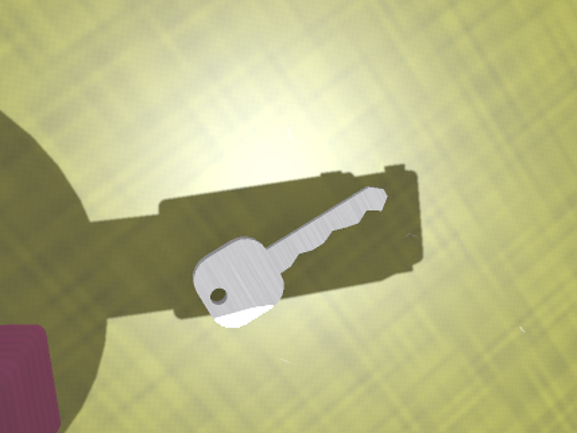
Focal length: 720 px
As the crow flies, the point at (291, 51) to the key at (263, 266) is two inches.
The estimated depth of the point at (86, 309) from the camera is seven inches.
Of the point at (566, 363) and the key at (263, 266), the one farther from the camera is the point at (566, 363).
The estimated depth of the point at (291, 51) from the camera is seven inches.
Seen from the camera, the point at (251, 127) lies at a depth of seven inches.
